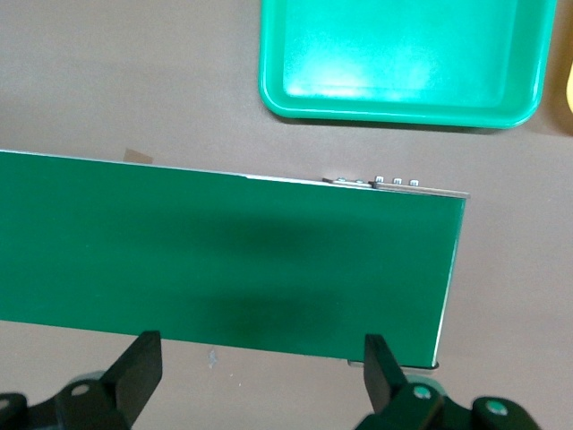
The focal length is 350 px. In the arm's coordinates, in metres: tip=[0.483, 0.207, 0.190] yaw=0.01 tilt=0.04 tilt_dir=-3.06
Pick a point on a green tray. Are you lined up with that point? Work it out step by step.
Green tray: pixel (403, 63)
Going straight down, the gripper lands at: (280, 269)
Offset right in the picture ≈ 0.117 m
Offset up in the picture ≈ 0.183 m
Picture right, in the arm's axes = (cos(yaw), sin(yaw)) = (cos(0.01), sin(0.01)) = (1.000, 0.010)
Picture up, in the arm's axes = (-sin(yaw), cos(yaw)) = (-0.010, 1.000)
Move = offset right · picture right + offset up · picture up = 0.117 · (1.000, 0.010) + 0.183 · (-0.010, 1.000) = (0.115, 0.184) m
Goal = tip + move = (0.483, 0.207) + (0.115, 0.184) = (0.598, 0.391) m
Distance to move = √(0.115² + 0.184²) = 0.217 m
Lined up (within 0.02 m)? 0.217 ≥ 0.02, so no
